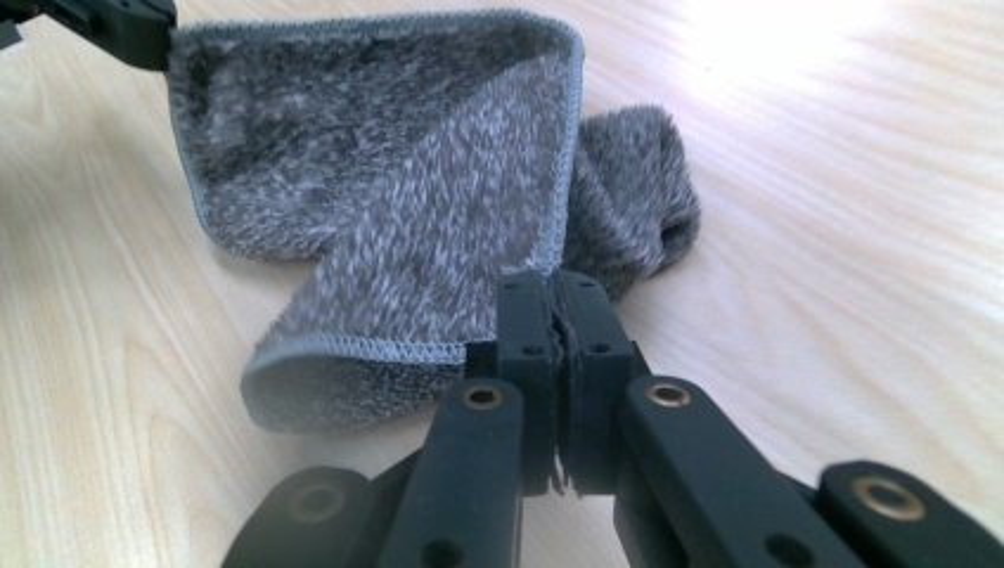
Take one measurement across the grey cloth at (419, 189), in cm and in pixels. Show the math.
Real size ≈ 18.3 cm
Opposite edges: (215, 242), (672, 124)
Size in pixels = sqrt((672 - 215)^2 + (242 - 124)^2) = 472 px
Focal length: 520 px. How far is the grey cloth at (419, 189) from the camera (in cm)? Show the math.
Depth = focal length * real size / size in pixels = 520 * 18.3 / 472 = 20.2 cm
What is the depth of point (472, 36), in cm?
19.7
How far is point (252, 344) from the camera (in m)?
0.20
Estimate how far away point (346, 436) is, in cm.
16.9
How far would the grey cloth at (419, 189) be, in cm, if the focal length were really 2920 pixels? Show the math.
Depth = focal length * real size / size in pixels = 2920 * 18.3 / 472 = 113.2 cm
